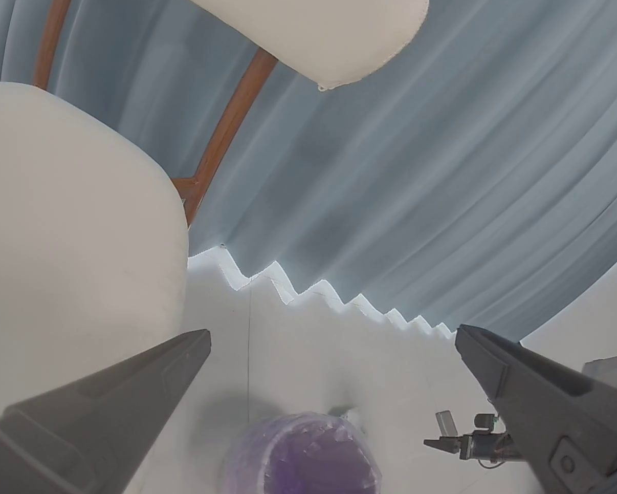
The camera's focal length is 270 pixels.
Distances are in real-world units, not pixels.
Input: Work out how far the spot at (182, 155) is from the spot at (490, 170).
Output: About 821mm
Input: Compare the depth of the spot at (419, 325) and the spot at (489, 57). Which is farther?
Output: The spot at (419, 325)
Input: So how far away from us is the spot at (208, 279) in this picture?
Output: About 765mm
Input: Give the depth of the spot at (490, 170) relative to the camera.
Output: About 622mm
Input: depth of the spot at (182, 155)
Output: About 587mm
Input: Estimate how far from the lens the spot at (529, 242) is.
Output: About 882mm
